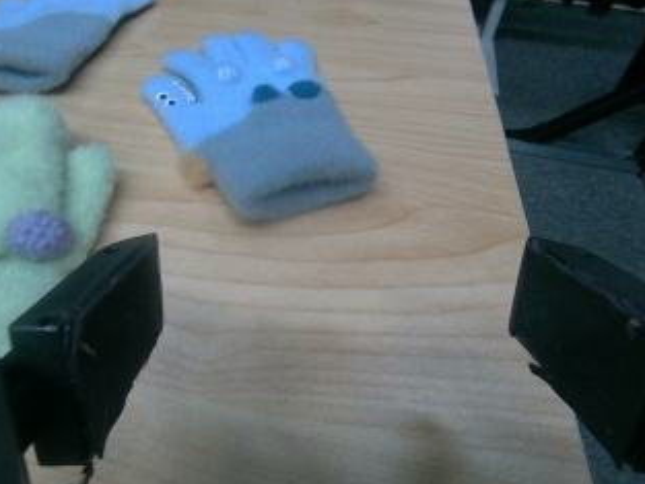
farther target (point (x=114, y=277), point (x=637, y=260)) = point (x=637, y=260)
3D dist point (x=190, y=367) to point (x=295, y=64) (m) = 0.15
depth margin point (x=295, y=64) over point (x=466, y=186) (m) = 0.03
closest between point (x=623, y=145) and point (x=287, y=299) = point (x=287, y=299)
sensor-to-point (x=190, y=367) distance (m) = 0.12
dist point (x=637, y=260) to point (x=287, y=299) (m) = 1.06
